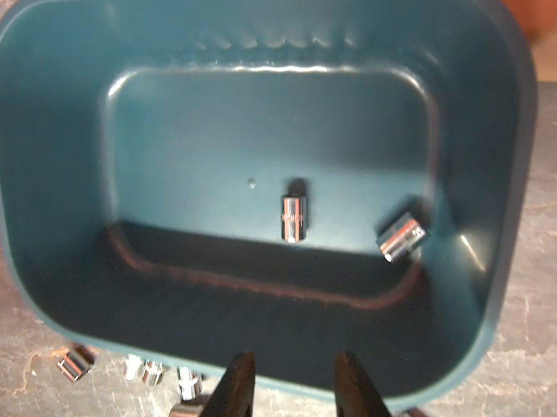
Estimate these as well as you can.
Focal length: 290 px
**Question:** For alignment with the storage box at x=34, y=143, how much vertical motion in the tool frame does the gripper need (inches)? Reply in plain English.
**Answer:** Looking through the wrist camera, the vertical separation between the gripper's forward line and the storage box at x=34, y=143 is 1.8 inches up.

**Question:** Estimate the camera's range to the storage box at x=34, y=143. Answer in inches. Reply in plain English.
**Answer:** From the lens, the storage box at x=34, y=143 is about 6.5 inches away.

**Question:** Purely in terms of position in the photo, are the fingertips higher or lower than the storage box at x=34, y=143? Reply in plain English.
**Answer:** The fingertips are lower in the photo.

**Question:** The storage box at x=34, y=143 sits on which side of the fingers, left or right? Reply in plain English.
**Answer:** From the hand's current position, the storage box at x=34, y=143 is to the left.

